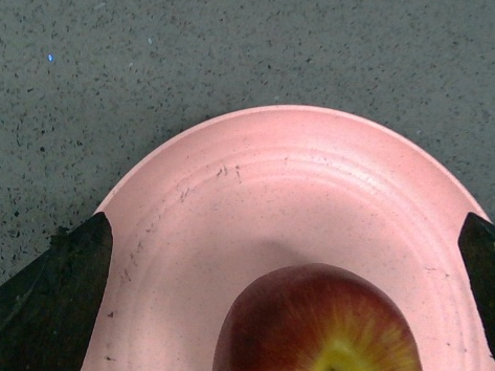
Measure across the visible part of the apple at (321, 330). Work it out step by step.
Actual span ~ 6.7 cm
Opposite edges: (221, 330), (409, 330)
Span in pixels = 409 - 221 = 188 px
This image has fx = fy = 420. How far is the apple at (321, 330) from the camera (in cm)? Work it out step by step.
Distance from the camera = focal length * actual span / span in pixels = 420 * 6.7 / 188 = 15.0 cm
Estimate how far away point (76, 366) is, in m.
0.086
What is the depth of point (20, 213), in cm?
20.1
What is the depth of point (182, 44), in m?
0.250
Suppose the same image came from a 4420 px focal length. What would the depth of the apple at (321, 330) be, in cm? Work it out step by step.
Distance from the camera = focal length * actual span / span in pixels = 4420 * 6.7 / 188 = 157.5 cm
